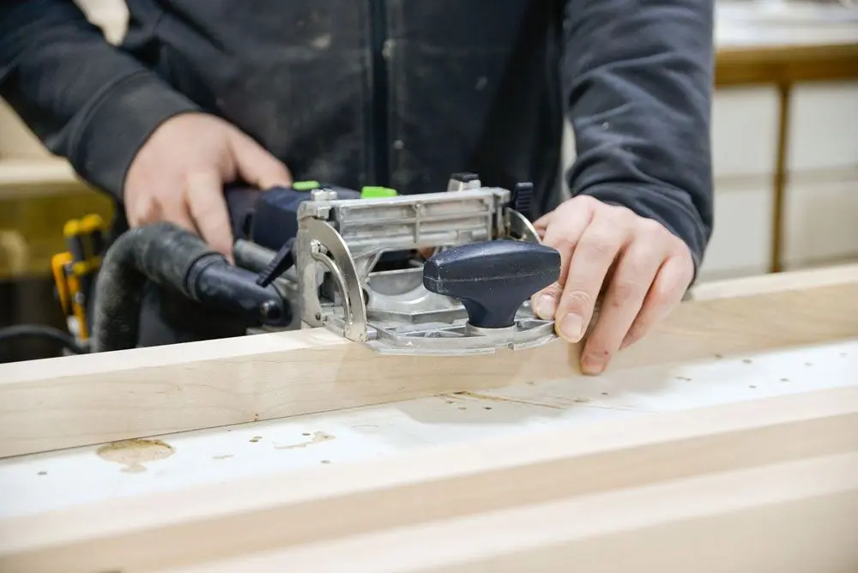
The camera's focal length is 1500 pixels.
Q: What is the true 3D distance from the sleeve cuff at <123, 129> to the spot at pixel <450, 2>?
A: 12 in
Q: What's the camera depth reading for the spot at pixel <337, 453>?
A: 34 in
Q: Is the aluminum tool housing nearer the camera than the spot at pixel <700, 48>, or is it the reverse?
A: the aluminum tool housing
Q: What is the distance between the camera and the dust extraction hose?
A: 42 in
Q: What depth does the camera see the spot at pixel <450, 2> at?
A: 50 in
Q: Let me know the depth of the sleeve cuff at <123, 129>.
A: 47 in
Q: Measure the aluminum tool housing at <401, 292> to the dust extraction hose at <177, 274>, straight line.
A: 7 in
